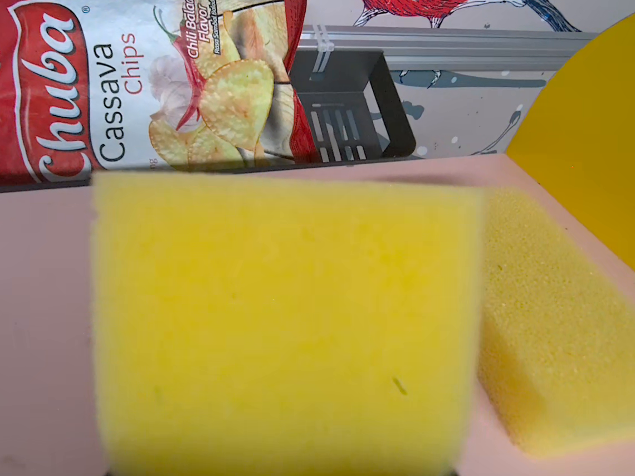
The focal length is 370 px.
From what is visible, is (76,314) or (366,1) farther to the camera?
(366,1)

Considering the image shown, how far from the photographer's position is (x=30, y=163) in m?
0.259

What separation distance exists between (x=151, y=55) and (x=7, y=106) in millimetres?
112

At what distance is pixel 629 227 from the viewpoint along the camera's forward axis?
0.233 metres

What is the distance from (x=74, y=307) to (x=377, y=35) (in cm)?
37.3

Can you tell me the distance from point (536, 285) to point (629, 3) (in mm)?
546

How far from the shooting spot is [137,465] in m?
0.060

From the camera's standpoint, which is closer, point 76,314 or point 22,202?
point 76,314

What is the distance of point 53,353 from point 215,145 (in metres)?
0.199

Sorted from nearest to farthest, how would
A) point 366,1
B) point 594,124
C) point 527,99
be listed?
point 594,124
point 366,1
point 527,99

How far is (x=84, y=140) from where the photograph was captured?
26.7 cm

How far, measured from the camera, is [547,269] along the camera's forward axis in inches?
7.10

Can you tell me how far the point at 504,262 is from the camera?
178 mm

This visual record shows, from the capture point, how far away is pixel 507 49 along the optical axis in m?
0.469

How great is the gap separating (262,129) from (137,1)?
0.422 feet

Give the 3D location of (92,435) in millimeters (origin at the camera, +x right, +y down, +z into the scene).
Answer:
(-76, 62, 123)

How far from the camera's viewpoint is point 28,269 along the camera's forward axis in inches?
6.11

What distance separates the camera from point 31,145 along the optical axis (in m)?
0.257

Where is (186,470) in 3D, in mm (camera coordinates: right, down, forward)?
(-21, 35, 61)

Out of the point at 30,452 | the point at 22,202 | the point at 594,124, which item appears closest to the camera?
the point at 30,452

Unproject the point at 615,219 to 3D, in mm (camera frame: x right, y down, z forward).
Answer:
(171, -12, 239)

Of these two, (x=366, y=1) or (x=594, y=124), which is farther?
(x=366, y=1)

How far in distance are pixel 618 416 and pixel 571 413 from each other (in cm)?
1.7
